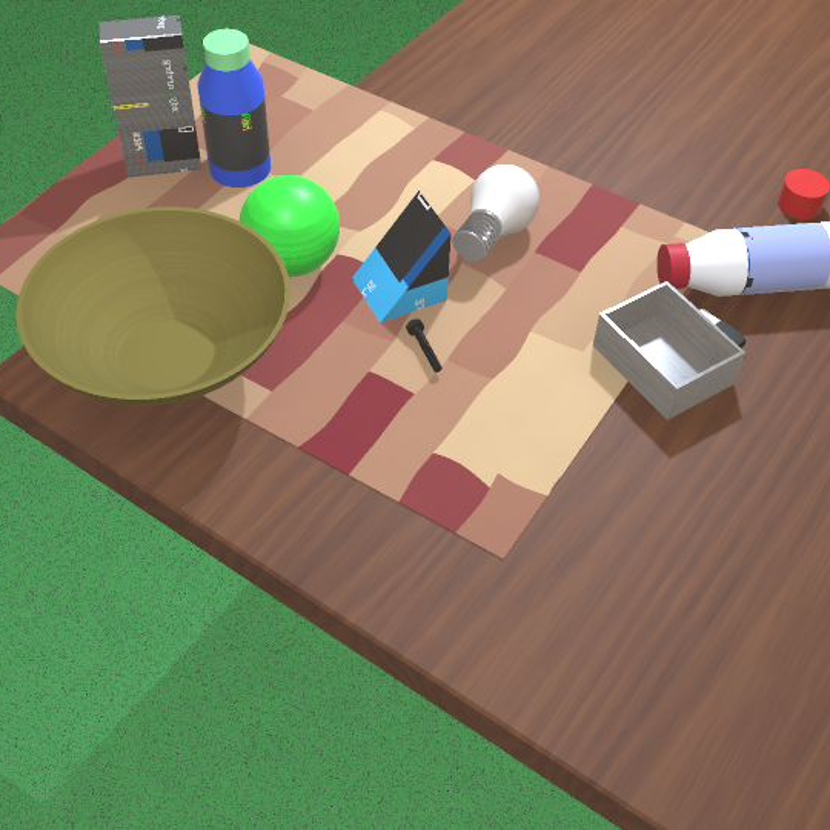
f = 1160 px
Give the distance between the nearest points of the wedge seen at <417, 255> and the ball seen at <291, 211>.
21mm
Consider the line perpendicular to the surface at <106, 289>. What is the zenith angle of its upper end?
43 degrees
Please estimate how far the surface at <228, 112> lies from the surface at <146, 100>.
59mm
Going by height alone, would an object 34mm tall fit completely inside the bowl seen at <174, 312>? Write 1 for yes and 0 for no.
1
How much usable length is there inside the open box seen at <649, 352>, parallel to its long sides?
69mm
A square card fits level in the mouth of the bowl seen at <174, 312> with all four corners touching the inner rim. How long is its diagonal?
156mm
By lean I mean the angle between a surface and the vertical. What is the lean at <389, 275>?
40 degrees
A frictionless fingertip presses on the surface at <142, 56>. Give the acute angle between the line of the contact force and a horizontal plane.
0 degrees
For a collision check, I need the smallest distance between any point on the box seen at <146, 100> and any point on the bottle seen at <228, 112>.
5mm
